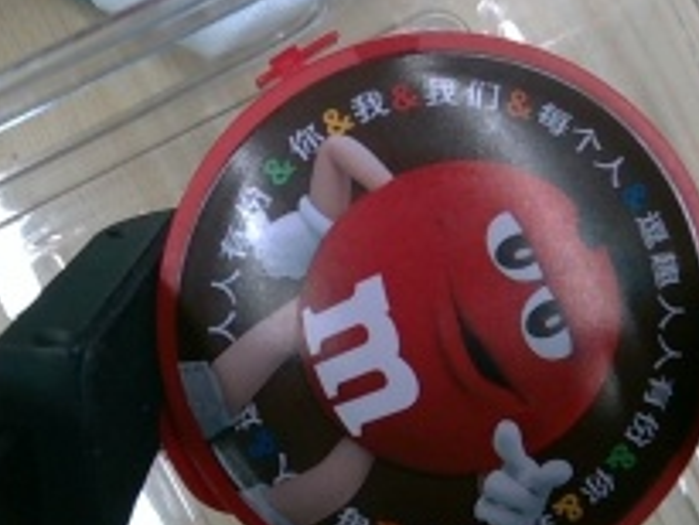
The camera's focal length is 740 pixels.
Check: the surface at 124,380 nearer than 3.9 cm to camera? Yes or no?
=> No.
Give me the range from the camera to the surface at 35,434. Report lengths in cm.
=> 6.7
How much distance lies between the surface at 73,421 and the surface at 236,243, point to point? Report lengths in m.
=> 0.024
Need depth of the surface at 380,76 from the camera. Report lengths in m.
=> 0.077
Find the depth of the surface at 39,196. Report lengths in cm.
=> 15.8
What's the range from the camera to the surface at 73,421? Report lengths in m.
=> 0.066
